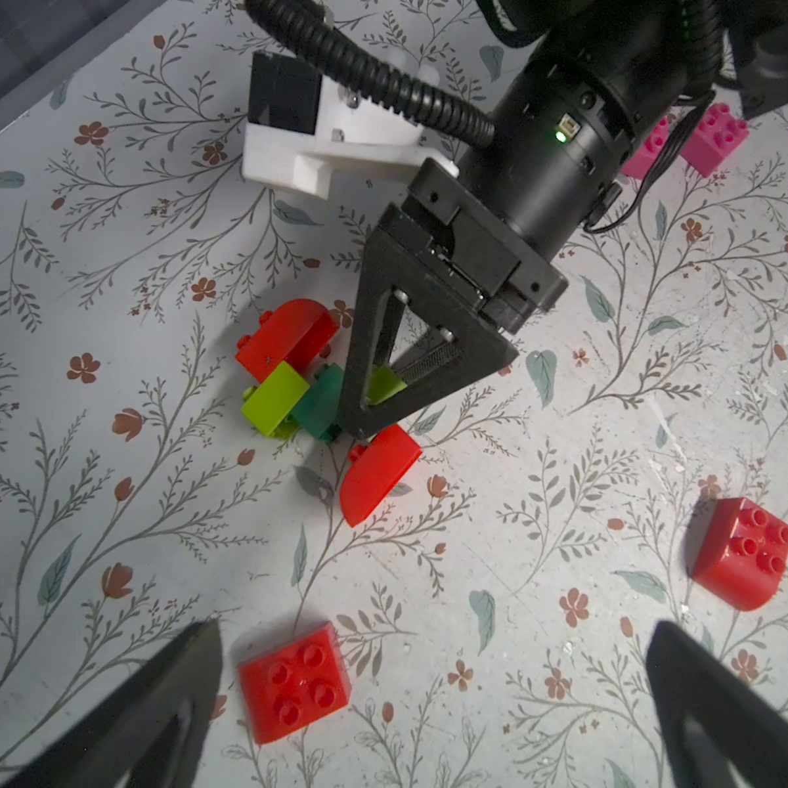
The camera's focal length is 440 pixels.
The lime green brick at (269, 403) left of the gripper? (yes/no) Yes
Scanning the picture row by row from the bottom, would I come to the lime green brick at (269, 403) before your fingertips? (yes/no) No.
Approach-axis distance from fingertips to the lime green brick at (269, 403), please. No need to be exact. Looks like 5 inches.
